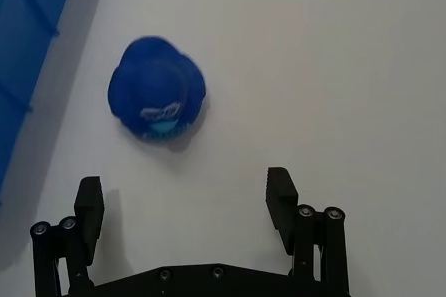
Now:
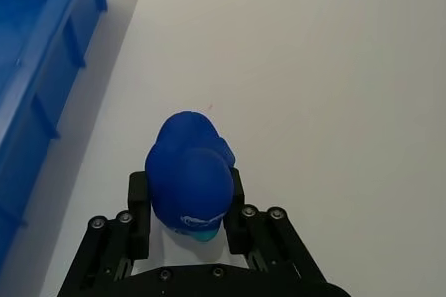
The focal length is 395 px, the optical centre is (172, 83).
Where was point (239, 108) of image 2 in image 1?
[233, 0]
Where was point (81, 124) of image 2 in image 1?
[79, 23]
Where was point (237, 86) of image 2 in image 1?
out of view
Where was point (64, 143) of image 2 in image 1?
[63, 41]
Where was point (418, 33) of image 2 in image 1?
out of view
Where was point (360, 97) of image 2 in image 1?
out of view
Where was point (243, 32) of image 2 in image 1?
out of view
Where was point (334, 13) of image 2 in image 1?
out of view
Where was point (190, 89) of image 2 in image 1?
out of view
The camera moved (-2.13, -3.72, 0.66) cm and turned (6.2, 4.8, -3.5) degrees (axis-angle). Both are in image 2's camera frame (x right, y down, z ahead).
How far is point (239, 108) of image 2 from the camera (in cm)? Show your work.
Same point in image 1: (233, 0)
Lens distortion: small
Without the rotation = (233, 0) rotated by (-6.2, -4.8, 3.5) degrees = (202, 47)
Disparity in y = 47 − 108 = -61 px
Pixels from centre = 47 − 83 = -36 px
Depth = (focal length × move down − pixels from centre × move ahead) ÷ disparity = (395 × (-3.72) − (-36) × 0.66) ÷ (-61) = (-1469.4 − (-23.76)) ÷ (-61) = -1445.64 ÷ (-61) = 23.7 cm
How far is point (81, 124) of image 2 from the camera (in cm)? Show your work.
Same point in image 1: (79, 23)
Lens distortion: small
Without the rotation = (79, 23) rotated by (-6.2, -4.8, 3.5) degrees = (47, 59)
Disparity in y = 59 − 124 = -65 px
Pixels from centre = 59 − 83 = -24 px
Depth = (focal length × move down − pixels from centre × move ahead) ÷ disparity = (395 × (-3.72) − (-24) × 0.66) ÷ (-65) = (-1469.4 − (-15.84)) ÷ (-65) = -1453.56 ÷ (-65) = 22.4 cm
